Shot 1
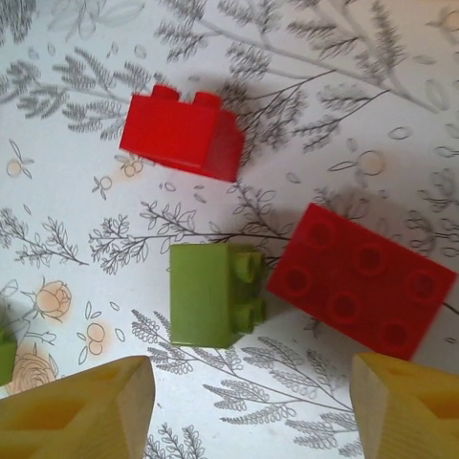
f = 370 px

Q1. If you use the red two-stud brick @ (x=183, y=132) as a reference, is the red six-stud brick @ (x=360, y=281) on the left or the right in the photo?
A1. right

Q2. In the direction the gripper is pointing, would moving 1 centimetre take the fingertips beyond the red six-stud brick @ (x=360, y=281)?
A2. No.

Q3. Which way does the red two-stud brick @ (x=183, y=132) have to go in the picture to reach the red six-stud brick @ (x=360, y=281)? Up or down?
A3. down

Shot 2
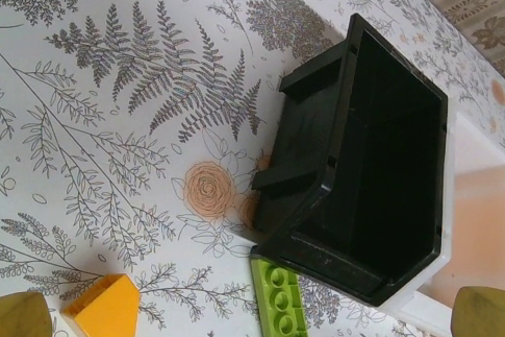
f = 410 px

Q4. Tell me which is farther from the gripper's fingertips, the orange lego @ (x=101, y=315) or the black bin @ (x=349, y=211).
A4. black bin

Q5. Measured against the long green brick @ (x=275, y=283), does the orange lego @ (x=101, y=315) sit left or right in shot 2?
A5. left

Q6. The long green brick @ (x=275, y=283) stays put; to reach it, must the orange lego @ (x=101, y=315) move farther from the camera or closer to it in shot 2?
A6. farther

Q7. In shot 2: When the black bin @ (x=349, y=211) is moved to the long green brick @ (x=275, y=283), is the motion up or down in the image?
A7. down

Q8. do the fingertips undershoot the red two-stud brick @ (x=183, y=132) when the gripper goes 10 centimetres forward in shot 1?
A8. No.

